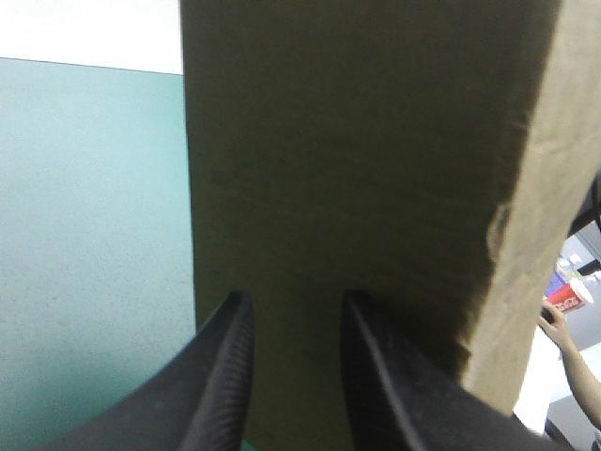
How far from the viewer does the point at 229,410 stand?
3.28 inches

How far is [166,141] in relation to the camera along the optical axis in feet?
2.149

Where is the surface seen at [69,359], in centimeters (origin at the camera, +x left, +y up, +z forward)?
(19.2, -13.3, 39.6)

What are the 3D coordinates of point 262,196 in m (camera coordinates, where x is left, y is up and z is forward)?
(0.010, 0.002, 0.132)

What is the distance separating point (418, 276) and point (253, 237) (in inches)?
2.06

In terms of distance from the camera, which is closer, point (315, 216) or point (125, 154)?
point (315, 216)

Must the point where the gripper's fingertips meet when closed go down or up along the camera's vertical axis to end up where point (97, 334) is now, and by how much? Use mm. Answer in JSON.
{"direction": "down", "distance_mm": 88}

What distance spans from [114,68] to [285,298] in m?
0.647

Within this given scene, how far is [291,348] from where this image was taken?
0.142 meters

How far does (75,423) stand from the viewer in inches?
14.50

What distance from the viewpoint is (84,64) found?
0.645m

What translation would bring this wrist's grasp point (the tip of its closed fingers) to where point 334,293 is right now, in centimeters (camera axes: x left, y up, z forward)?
(-0.9, 0.7, 0.5)

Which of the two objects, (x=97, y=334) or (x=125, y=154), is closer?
(x=97, y=334)

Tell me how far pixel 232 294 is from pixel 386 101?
57mm

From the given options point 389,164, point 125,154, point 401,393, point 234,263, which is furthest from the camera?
point 125,154

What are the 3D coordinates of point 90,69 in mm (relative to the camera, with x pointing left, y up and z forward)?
(285, 183, 648)

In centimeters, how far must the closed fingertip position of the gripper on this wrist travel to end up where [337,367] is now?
2.3

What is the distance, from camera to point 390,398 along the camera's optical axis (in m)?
0.071

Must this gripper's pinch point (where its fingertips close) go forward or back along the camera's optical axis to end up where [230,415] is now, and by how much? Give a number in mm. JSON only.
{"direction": "back", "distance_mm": 35}

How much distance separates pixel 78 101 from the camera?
23.42 inches

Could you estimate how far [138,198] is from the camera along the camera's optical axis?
0.556m

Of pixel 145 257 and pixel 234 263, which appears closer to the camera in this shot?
pixel 234 263

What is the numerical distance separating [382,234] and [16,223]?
435mm

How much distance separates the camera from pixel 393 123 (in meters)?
0.101

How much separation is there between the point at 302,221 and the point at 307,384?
5.3cm

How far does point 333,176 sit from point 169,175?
20.91 inches

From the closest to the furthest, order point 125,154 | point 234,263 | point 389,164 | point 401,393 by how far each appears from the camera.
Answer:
1. point 401,393
2. point 389,164
3. point 234,263
4. point 125,154
